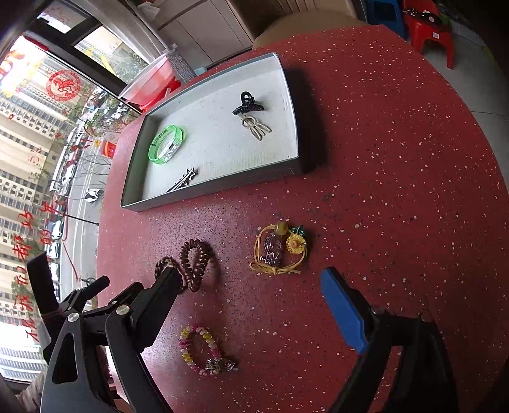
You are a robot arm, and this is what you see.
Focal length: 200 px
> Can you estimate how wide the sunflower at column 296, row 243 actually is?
1.8 cm.
